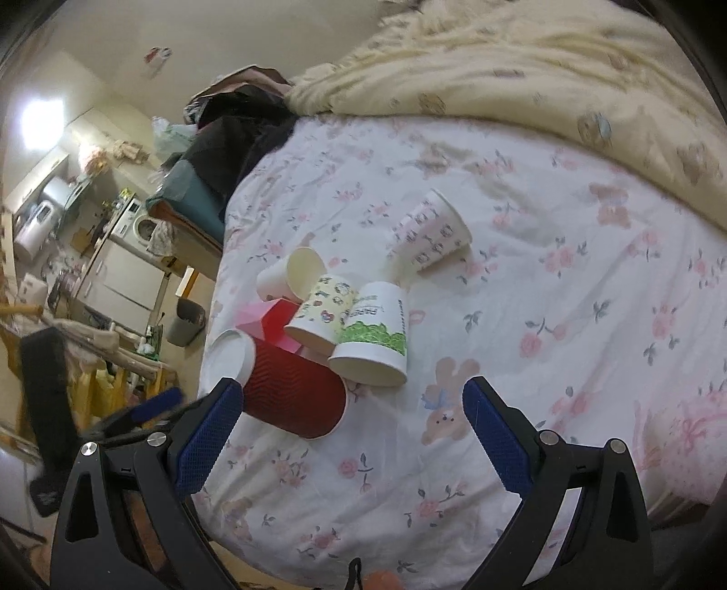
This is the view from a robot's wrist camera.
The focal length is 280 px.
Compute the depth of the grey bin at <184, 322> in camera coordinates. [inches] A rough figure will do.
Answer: 55 in
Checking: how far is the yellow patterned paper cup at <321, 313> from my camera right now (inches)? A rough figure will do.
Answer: 11 in
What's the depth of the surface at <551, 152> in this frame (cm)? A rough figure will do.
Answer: 25 cm
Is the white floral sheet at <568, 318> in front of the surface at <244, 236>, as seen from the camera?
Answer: yep
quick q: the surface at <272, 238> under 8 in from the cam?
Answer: nope
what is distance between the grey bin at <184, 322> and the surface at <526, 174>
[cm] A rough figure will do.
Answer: 164 cm
